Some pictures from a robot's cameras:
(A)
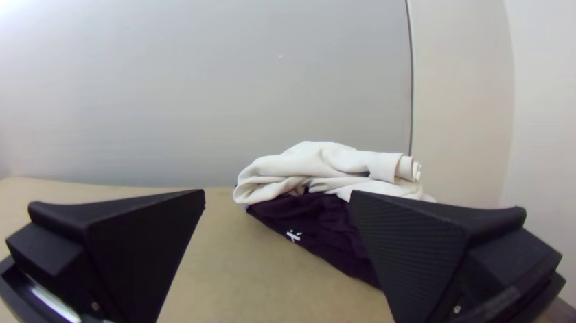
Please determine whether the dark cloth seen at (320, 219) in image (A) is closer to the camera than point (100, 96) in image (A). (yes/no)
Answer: yes
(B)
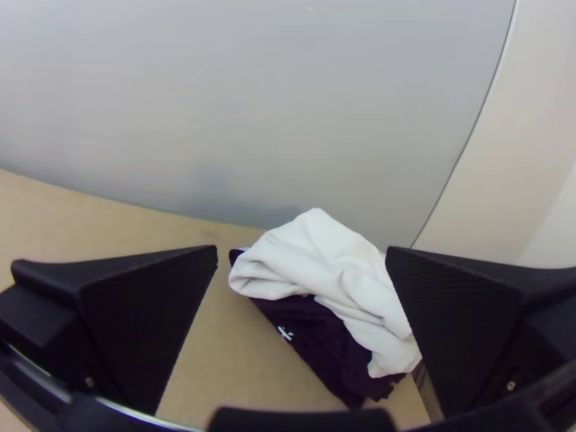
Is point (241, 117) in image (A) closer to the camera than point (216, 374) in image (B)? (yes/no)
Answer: no
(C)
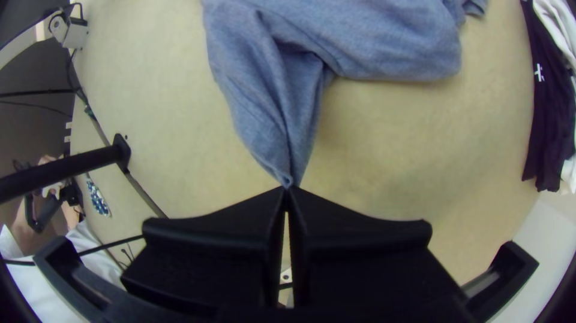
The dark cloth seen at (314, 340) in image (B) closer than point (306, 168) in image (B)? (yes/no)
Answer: yes
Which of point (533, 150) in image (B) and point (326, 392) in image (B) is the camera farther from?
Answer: point (533, 150) in image (B)
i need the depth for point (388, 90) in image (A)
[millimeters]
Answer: roughly 660 mm
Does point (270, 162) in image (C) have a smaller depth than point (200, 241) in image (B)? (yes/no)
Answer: yes
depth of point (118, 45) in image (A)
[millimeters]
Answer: roughly 448 mm
